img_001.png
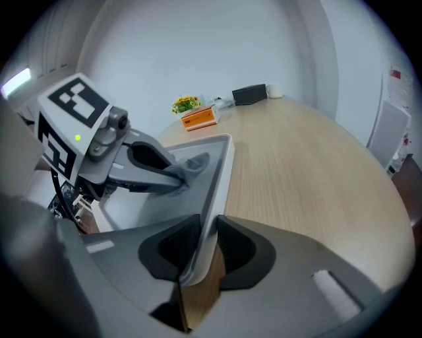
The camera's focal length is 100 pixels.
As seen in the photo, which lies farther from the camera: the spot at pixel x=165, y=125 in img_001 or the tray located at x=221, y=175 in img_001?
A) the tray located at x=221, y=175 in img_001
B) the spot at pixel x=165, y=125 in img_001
B) the spot at pixel x=165, y=125 in img_001
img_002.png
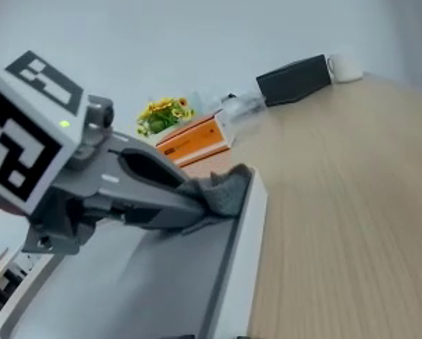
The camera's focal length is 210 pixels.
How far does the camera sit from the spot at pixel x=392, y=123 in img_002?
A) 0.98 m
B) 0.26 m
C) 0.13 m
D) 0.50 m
B) 0.26 m
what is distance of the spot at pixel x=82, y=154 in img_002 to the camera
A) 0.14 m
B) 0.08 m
A) 0.14 m
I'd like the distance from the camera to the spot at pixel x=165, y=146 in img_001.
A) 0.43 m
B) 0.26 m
A) 0.43 m
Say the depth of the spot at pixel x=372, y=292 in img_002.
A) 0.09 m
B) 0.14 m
A) 0.09 m
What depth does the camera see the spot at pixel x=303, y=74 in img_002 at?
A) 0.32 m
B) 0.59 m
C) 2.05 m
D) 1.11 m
B) 0.59 m
